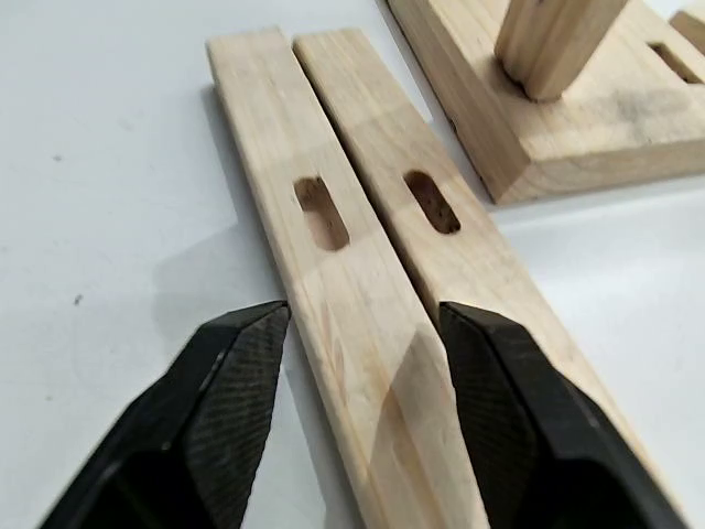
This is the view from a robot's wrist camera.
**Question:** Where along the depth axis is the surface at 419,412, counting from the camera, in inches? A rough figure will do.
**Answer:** roughly 3 inches

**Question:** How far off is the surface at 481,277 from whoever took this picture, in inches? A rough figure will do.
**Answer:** roughly 4 inches

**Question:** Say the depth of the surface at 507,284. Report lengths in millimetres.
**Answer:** roughly 104 millimetres

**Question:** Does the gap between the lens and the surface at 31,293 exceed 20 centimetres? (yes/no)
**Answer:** no

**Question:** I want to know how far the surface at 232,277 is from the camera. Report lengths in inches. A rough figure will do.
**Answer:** roughly 5 inches

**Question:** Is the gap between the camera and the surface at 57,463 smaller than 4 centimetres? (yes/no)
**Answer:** no

